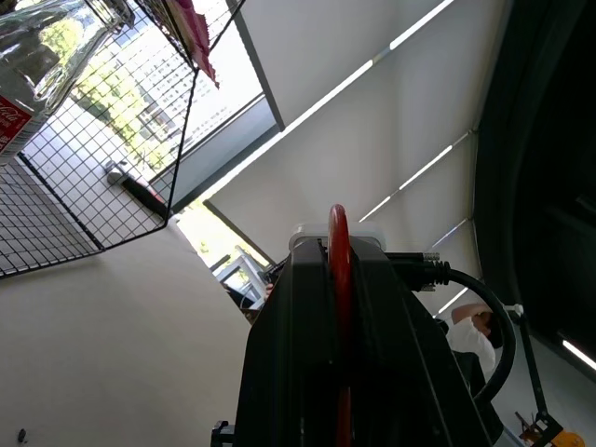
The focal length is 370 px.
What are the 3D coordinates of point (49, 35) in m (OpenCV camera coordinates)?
(-0.118, -0.089, 0.171)

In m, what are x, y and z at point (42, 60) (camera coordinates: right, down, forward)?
(-0.123, -0.078, 0.173)

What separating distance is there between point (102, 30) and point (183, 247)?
537 mm

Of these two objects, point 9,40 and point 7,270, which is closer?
point 9,40

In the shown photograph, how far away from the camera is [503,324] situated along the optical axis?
173 mm

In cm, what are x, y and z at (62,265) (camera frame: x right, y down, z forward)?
(-19.9, 3.6, 30.4)

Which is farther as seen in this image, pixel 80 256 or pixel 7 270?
pixel 80 256

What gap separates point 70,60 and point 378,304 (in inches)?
7.73

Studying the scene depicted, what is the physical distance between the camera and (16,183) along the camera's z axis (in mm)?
334

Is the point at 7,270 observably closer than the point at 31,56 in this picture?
No

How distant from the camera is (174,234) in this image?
69.3 centimetres

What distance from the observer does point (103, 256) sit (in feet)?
1.246

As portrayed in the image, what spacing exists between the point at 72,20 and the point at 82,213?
0.283m

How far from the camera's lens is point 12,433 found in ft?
0.560

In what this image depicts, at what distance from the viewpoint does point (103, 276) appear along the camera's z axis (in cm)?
35.1

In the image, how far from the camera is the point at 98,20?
0.567 feet

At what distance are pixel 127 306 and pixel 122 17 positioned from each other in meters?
0.259

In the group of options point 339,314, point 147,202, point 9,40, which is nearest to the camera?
point 339,314

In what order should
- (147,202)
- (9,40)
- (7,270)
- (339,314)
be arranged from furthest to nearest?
(147,202) → (7,270) → (9,40) → (339,314)

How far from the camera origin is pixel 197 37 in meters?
0.295

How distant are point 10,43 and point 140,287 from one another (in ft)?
0.926

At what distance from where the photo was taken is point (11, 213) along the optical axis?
29.4 centimetres

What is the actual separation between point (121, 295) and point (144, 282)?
0.219 feet
